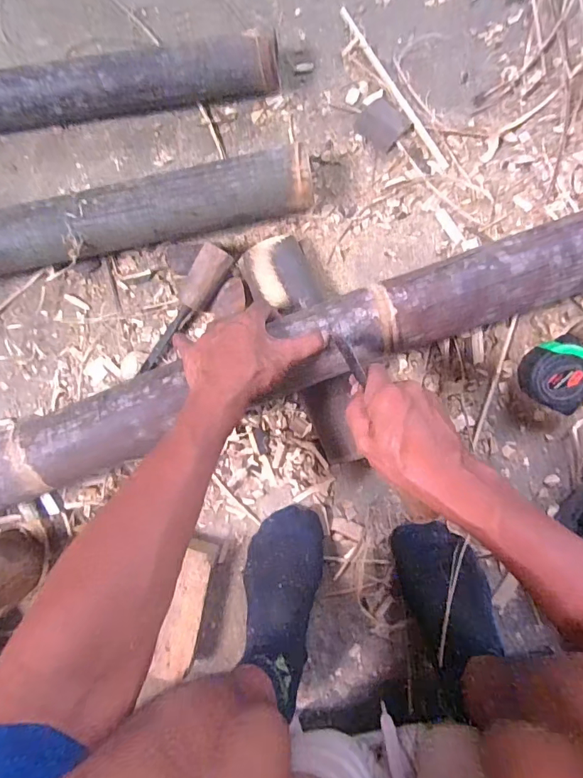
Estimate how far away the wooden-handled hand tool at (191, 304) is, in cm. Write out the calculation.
Opposite edges: (213, 244), (150, 370)
Actual size across the view ≈ 17.7 cm
Size in the image = sqrt((213 - 150)^2 + (370 - 244)^2) = 141 px
Focal length ≈ 430 px
Depth = focal length * actual size / size in the image = 430 * 17.7 / 141 = 54.0 cm
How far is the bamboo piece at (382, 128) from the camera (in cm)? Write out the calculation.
Opposite edges: (363, 107), (399, 140)
Actual size across the view ≈ 6.1 cm
Size in the image = sqrt((399 - 363)^2 + (140 - 107)^2) = 49 px
Depth = focal length * actual size / size in the image = 430 * 6.1 / 49 = 53.5 cm
